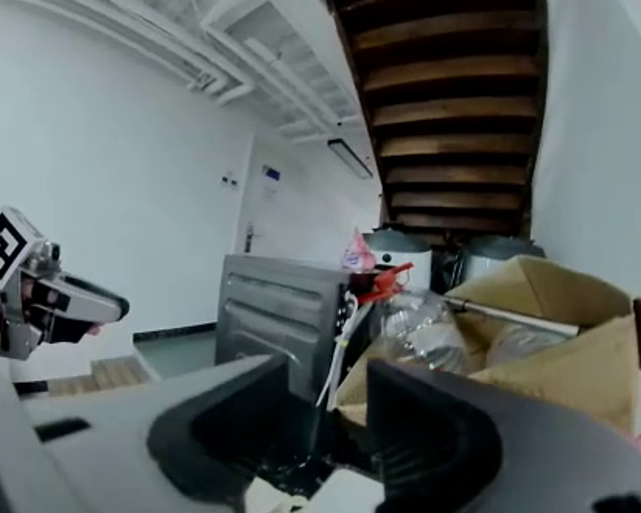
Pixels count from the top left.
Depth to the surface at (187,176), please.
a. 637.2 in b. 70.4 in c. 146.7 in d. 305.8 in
b
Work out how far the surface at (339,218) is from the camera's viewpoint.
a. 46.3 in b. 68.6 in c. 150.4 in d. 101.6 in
c
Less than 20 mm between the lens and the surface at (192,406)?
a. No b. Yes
a
